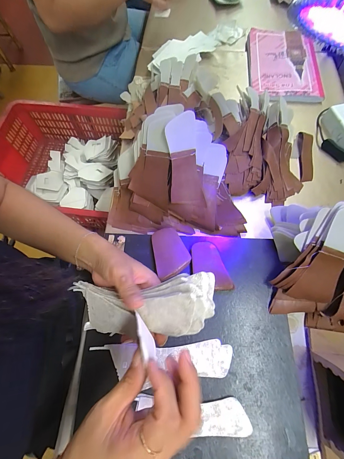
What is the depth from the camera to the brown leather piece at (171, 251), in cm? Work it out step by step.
Edges: (157, 230), (178, 274)
Actual size parallel to the image plane ≈ 8.3 cm
Apparent size = sqrt((178 - 157)^2 + (274 - 230)^2) = 49 px
Focal length ≈ 220 px
Depth = focal length * actual size / apparent size = 220 * 8.3 / 49 = 37.3 cm
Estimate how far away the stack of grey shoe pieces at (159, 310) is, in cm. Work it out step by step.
Edges: (73, 290), (214, 281)
Actual size parallel to the image plane ≈ 16.3 cm
Apparent size = sqrt((214 - 73)^2 + (290 - 281)^2) = 141 px
Depth = focal length * actual size / apparent size = 220 * 16.3 / 141 = 25.4 cm
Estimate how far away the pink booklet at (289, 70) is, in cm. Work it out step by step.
Edges: (247, 65), (318, 65)
Actual size parallel to the image plane ≈ 18.3 cm
Apparent size = 318 - 247 = 71 px
Depth = focal length * actual size / apparent size = 220 * 18.3 / 71 = 56.7 cm
